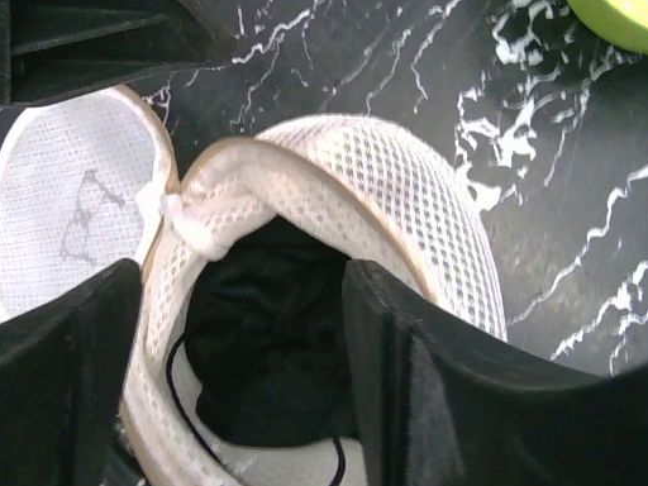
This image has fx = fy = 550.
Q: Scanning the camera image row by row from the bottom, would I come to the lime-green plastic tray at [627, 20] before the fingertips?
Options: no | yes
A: no
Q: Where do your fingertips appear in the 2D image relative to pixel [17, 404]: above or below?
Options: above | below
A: above
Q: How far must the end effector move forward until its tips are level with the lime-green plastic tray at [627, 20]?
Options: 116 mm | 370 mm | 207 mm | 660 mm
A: 116 mm
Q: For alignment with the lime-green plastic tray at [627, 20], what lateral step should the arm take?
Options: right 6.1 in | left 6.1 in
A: right 6.1 in
